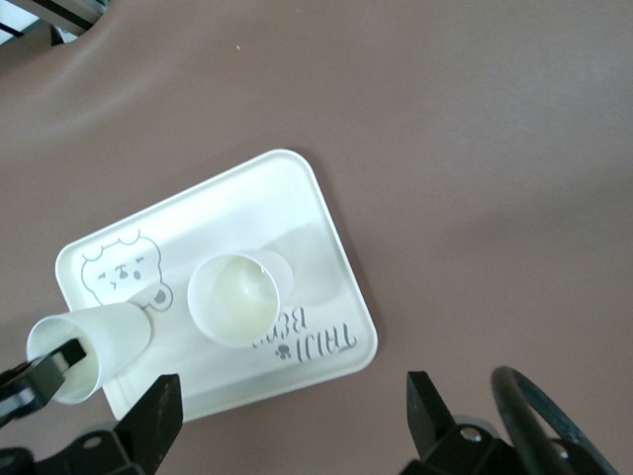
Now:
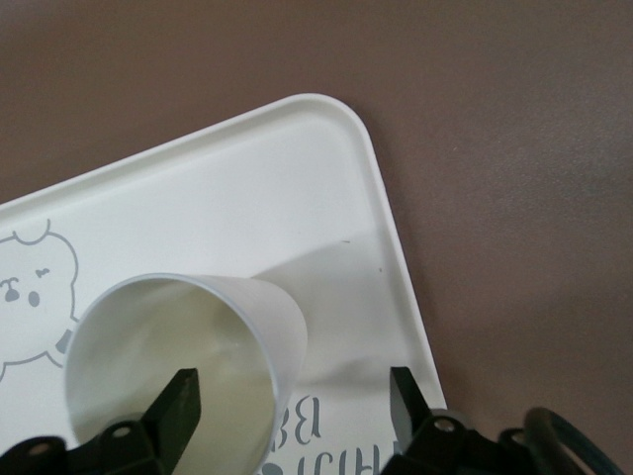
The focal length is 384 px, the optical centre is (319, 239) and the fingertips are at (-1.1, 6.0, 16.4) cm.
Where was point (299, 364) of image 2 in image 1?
[290, 291]
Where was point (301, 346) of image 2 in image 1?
[290, 282]
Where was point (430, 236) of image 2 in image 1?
[350, 217]
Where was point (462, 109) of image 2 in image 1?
[359, 149]
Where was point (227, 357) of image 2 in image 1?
[252, 292]
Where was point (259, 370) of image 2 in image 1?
[270, 297]
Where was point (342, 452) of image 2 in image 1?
[318, 333]
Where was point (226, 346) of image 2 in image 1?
[251, 286]
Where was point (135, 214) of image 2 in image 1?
[190, 221]
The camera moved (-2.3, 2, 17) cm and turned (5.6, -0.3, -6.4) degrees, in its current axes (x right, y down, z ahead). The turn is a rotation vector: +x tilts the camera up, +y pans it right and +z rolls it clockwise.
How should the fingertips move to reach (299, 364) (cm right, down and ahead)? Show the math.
Match in image 1: (290, 291)
Lens distortion: small
Without the rotation = (290, 291) rotated by (-5.6, 0.3, 6.4) degrees = (284, 326)
Disparity in y = 326 - 364 = -38 px
Pixels from centre = 326 - 239 = 87 px
Depth = (focal length * move down - pixels from centre * move ahead) / disparity = (384 * 2 - 87 * 17) / (-38) = (768 - 1479) / (-38) = -711 / (-38) = 18.7 cm
Right of the camera = (x - centre x) * depth / focal length = (299 - 319) * 18.7 / 384 = -1.0 cm
Down from the camera = (y - centre y) * depth / focal length = (364 - 239) * 18.7 / 384 = 6.1 cm
From the fingertips = (right, down, depth) - fingertips = (-1.0, 6.1, 18.7) - (-1.1, 6.0, 16.4) = (0.1, 0.1, 2.3) cm
Would closing now pinch that exact spot? no
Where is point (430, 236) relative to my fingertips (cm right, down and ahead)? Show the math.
Match in image 1: (350, 217)
Lens distortion: small
Without the rotation = (350, 217) rotated by (-5.6, 0.3, 6.4) degrees = (352, 258)
Disparity in x = 352 - 430 = -78 px
Pixels from centre = 352 - 319 = 33 px
Depth = (focal length * move right - pixels from centre * move ahead) / disparity = (384 * (-2.3) - 33 * 17) / (-78) = (-883.2 - 561) / (-78) = -1444.2 / (-78) = 18.5 cm
Right of the camera = (x - centre x) * depth / focal length = (430 - 319) * 18.5 / 384 = 5.3 cm
Down from the camera = (y - centre y) * depth / focal length = (236 - 239) * 18.5 / 384 = -0.1 cm
From the fingertips = (right, down, depth) - fingertips = (5.3, -0.1, 18.5) - (-1.1, 6.0, 16.4) = (6.4, -6.1, 2.1) cm
Would closing now pinch that exact spot? no
